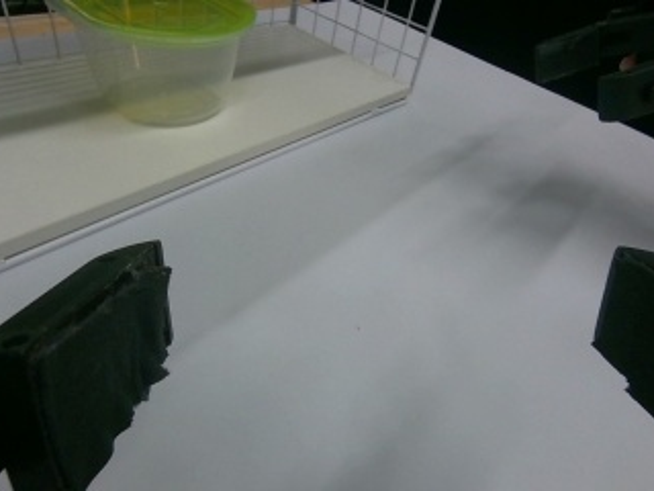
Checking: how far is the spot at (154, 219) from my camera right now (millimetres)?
238 millimetres

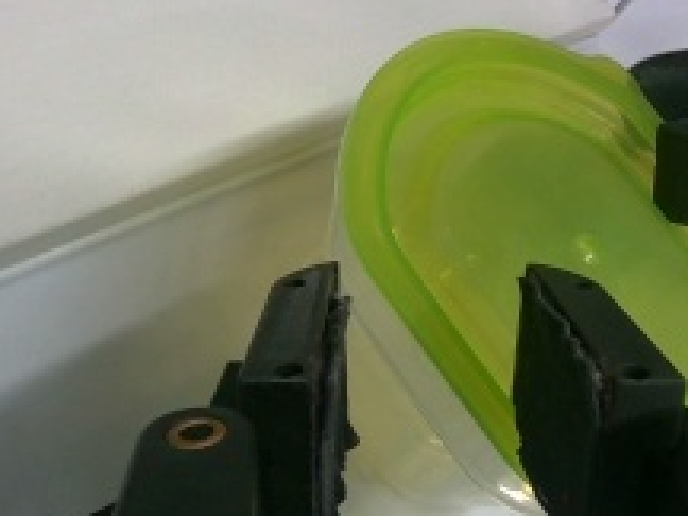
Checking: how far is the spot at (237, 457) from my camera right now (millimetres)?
63 millimetres

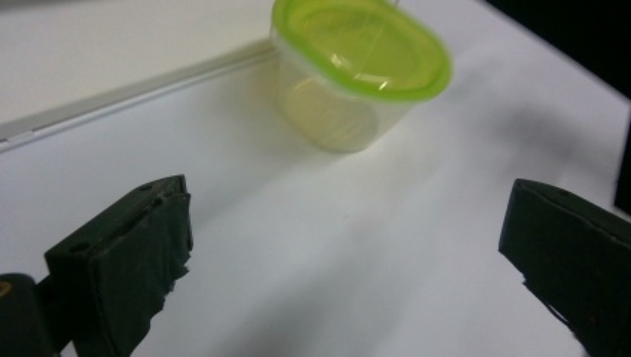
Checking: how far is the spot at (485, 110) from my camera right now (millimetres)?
292 millimetres

